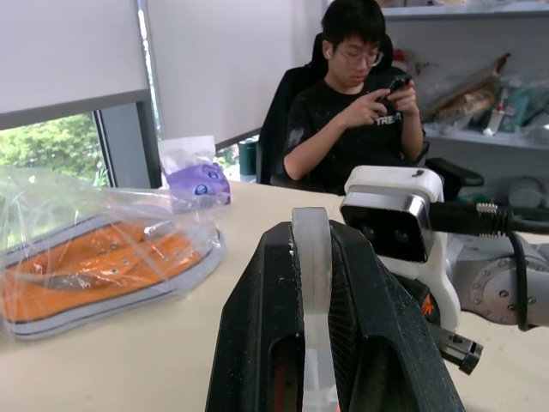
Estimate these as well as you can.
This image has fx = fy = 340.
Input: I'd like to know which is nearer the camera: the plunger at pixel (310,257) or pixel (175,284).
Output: The plunger at pixel (310,257)
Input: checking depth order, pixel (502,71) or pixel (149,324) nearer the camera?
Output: Pixel (149,324)
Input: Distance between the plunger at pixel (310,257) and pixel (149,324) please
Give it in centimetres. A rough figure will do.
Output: 37 cm
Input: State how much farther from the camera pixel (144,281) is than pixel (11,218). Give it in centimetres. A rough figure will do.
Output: 9 cm
